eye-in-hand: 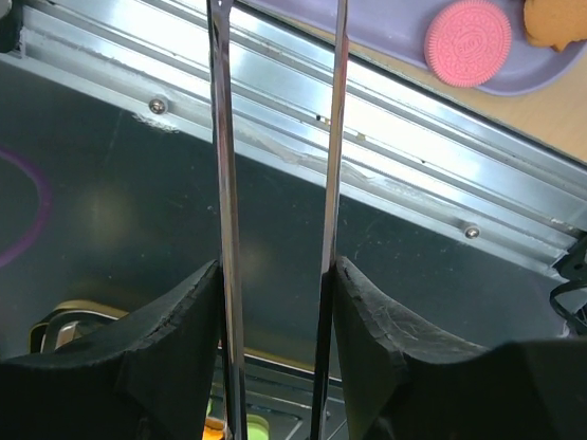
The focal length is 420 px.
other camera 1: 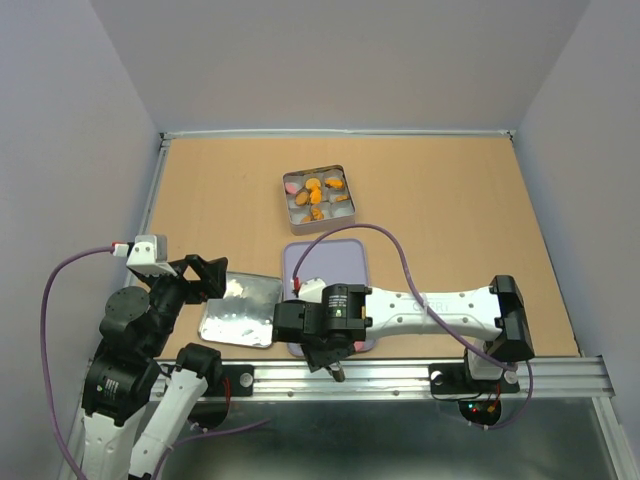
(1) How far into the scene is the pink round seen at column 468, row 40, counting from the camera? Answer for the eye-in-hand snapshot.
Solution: 21.6 centimetres
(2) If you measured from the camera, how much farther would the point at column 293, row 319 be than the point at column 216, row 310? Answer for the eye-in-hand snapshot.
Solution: 27.6 centimetres
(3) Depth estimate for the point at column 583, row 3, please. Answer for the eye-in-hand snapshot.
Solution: 19.9 centimetres
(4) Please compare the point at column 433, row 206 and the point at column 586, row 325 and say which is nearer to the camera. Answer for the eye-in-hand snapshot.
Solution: the point at column 433, row 206
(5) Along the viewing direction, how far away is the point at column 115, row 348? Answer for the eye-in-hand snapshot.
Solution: 7.3 centimetres
